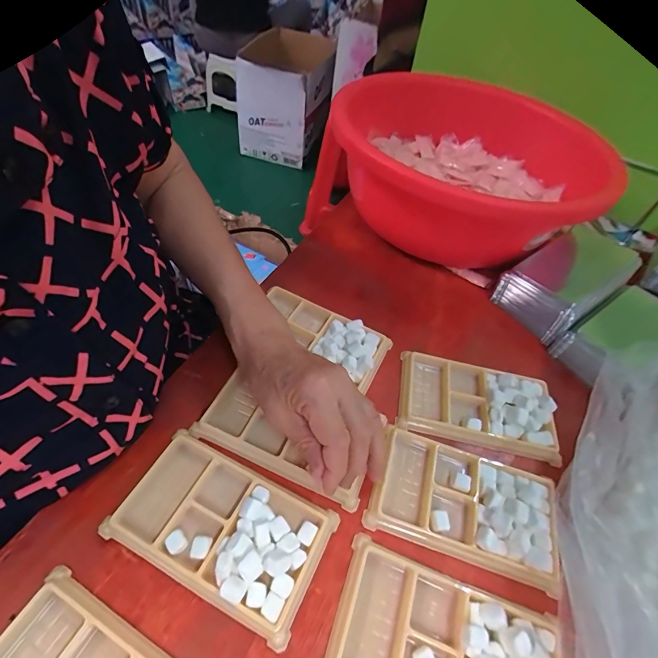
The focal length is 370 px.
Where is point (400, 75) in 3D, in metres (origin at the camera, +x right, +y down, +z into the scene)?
(0.104, -0.371, 0.537)

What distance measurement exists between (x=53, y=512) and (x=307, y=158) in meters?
1.772

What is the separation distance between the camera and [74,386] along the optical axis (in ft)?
0.663

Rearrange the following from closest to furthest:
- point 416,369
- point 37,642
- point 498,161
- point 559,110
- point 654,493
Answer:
point 37,642
point 654,493
point 416,369
point 559,110
point 498,161

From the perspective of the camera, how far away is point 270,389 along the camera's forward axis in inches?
10.14

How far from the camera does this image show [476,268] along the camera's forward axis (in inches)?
16.23

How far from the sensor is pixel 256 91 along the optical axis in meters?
1.634

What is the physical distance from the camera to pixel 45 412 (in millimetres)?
200

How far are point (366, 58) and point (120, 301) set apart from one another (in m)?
1.476

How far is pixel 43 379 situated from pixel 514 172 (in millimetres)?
524

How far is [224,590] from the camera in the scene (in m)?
0.217

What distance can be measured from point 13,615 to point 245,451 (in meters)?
0.155

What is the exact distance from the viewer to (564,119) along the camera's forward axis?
1.372 feet

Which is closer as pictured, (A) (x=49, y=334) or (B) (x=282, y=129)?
(A) (x=49, y=334)

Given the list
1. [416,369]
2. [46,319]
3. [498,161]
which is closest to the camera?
[46,319]

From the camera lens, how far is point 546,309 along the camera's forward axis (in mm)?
361

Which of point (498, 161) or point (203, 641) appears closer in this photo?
point (203, 641)

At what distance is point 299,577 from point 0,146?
26.4cm

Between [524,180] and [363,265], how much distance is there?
0.237 m

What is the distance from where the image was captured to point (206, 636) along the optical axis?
8.51 inches

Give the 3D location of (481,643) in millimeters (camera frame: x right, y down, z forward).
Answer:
(87, 181, 210)

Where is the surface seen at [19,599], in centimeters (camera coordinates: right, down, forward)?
(-18.4, 16.1, 21.7)

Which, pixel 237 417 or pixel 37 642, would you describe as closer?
pixel 37 642
